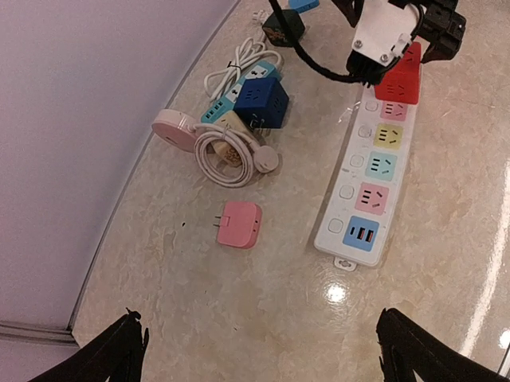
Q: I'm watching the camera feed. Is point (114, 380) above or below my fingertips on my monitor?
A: Below
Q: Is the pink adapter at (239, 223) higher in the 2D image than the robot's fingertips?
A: Yep
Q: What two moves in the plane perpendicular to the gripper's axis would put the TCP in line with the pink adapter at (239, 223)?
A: Left: 0.023 meters / down: 0.122 meters
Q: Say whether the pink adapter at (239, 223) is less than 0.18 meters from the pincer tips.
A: Nope
